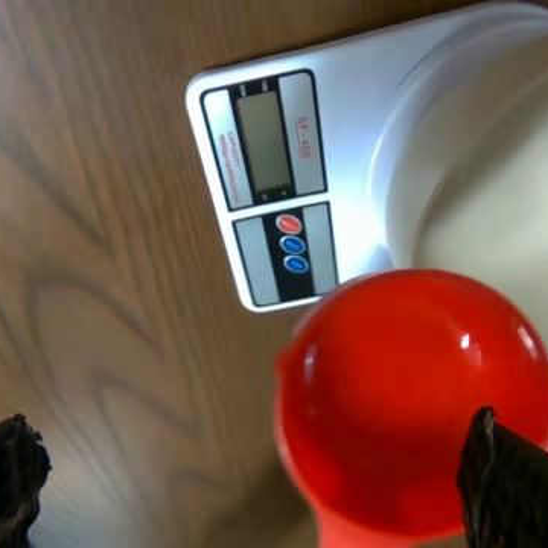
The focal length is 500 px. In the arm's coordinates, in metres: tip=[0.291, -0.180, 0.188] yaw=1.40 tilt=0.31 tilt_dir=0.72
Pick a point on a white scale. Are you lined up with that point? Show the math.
White scale: pixel (305, 114)
Where the gripper would land: (160, 110)
Gap right in the picture ≈ 0.069 m
Gap up in the picture ≈ 0.000 m
Picture right, in the arm's axes = (cos(yaw), sin(yaw)) = (cos(1.40), sin(1.40)) = (0.170, 0.985)
Picture up, in the arm's axes = (-sin(yaw), cos(yaw)) = (-0.985, 0.170)
Move = gap right · picture right + gap up · picture up = 0.069 · (0.170, 0.985) + 0.000 · (-0.985, 0.170) = (0.012, 0.068) m
Goal = tip + move = (0.291, -0.180) + (0.012, 0.068) = (0.303, -0.112) m
Distance to move = √(0.012² + 0.068²) = 0.069 m
Lined up (within 0.02 m)? 0.069 ≥ 0.02, so no
